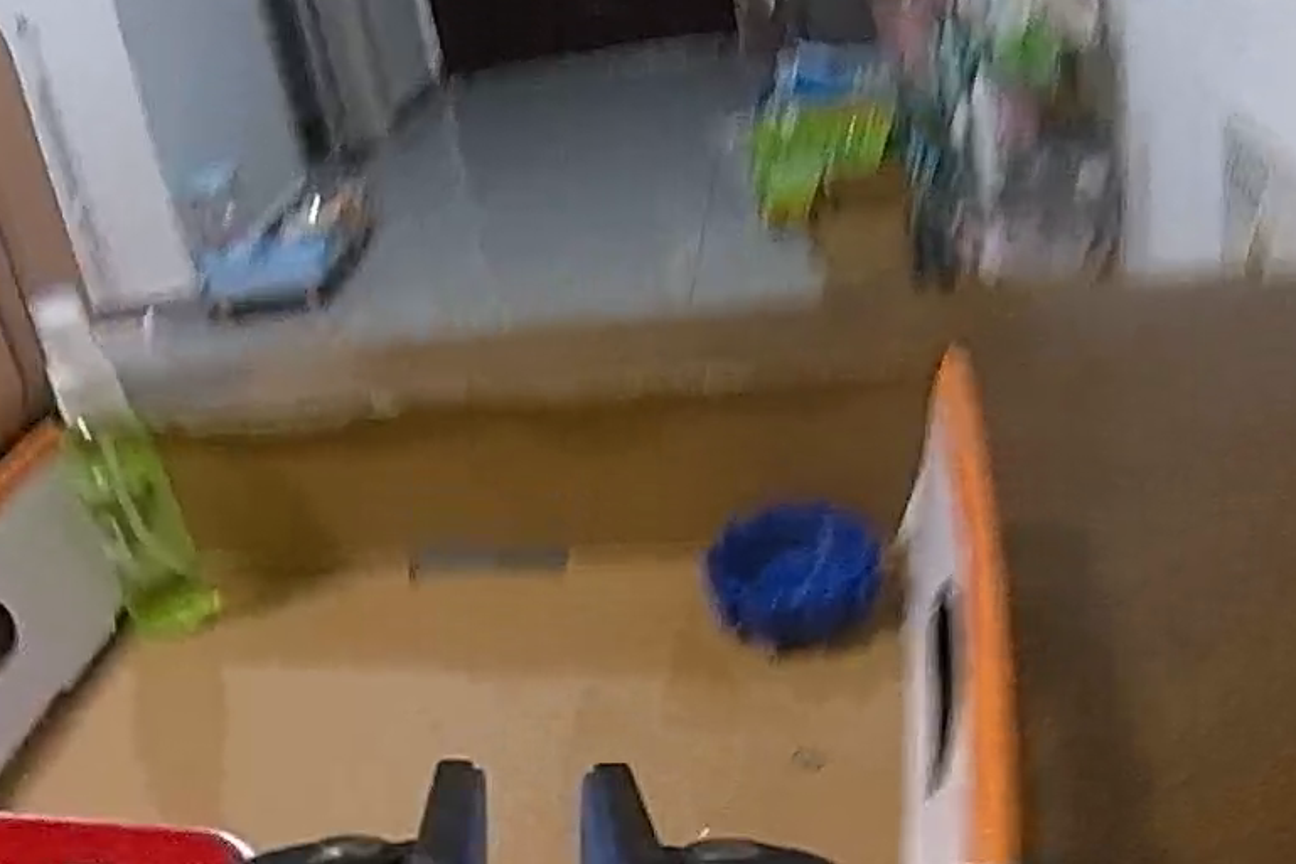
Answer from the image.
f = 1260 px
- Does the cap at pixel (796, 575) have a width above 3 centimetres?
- yep
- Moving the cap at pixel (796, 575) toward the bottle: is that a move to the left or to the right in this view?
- left
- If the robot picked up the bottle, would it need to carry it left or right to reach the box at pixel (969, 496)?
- right
